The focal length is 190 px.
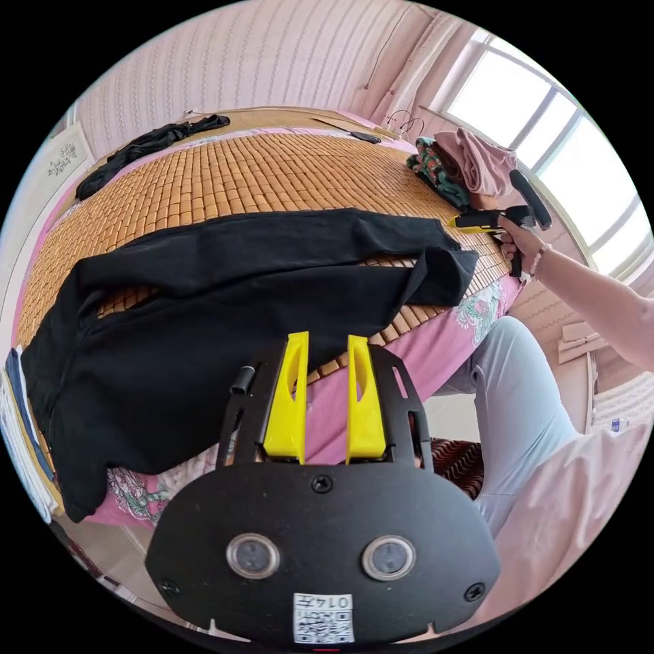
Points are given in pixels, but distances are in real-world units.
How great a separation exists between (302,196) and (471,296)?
0.434 m

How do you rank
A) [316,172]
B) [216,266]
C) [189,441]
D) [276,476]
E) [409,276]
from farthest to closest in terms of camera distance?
[316,172] > [409,276] > [216,266] > [189,441] > [276,476]

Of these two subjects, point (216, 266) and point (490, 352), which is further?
point (490, 352)

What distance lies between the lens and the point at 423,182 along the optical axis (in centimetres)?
56.7

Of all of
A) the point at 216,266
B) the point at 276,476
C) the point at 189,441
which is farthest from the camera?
the point at 216,266

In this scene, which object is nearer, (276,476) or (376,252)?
(276,476)

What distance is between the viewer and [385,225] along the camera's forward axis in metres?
0.350

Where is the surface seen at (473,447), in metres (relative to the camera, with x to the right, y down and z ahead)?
(0.360, 0.285, 0.347)

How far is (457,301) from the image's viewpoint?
312mm

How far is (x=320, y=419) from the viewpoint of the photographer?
201 mm

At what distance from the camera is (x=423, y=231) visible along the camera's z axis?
1.275 ft

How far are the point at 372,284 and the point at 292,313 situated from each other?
12.2 centimetres

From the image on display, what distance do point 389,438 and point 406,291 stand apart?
10.00 inches

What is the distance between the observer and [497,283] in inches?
17.22

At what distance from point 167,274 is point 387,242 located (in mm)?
369

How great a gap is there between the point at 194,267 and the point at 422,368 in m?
0.363

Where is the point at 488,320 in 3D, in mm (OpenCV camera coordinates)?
(396, -32, 381)

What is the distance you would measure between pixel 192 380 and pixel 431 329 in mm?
344

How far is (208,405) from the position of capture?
16.7 centimetres

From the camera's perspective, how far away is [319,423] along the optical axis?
0.199 metres

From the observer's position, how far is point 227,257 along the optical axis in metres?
0.233

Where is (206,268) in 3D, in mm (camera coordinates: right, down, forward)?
(-166, -87, 218)
